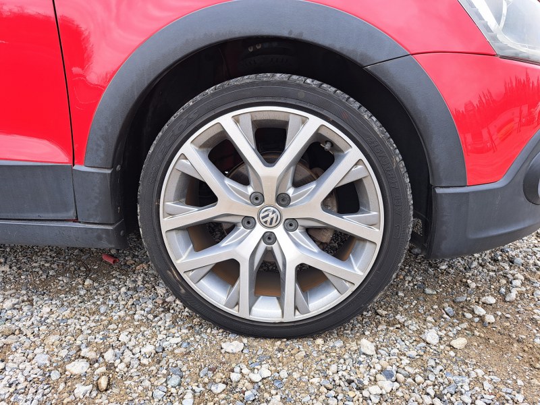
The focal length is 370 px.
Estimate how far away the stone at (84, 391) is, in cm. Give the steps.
Edges: (73, 391), (90, 391)
Real span ≈ 3.2 cm
Span in the image = 90 − 73 = 17 px
Depth = focal length × real span / span in the image = 370 × 3.2 / 17 = 69.6 cm
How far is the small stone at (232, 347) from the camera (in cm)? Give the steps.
Edges: (222, 349), (244, 345)
Real span ≈ 4.9 cm
Span in the image = √((244 − 222)² + (349 − 345)²) = 22 px
Depth = focal length × real span / span in the image = 370 × 4.9 / 22 = 82.4 cm
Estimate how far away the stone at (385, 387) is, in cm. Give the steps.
Edges: (377, 384), (393, 384)
Real span ≈ 3.1 cm
Span in the image = 393 − 377 = 16 px
Depth = focal length × real span / span in the image = 370 × 3.1 / 16 = 71.7 cm
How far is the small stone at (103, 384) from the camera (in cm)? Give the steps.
Edges: (103, 375), (103, 391)
Real span ≈ 3.1 cm
Span in the image = 391 − 375 = 16 px
Depth = focal length × real span / span in the image = 370 × 3.1 / 16 = 71.7 cm
